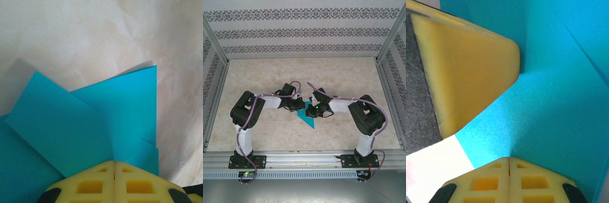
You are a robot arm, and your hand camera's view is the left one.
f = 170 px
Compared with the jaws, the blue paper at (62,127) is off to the left.
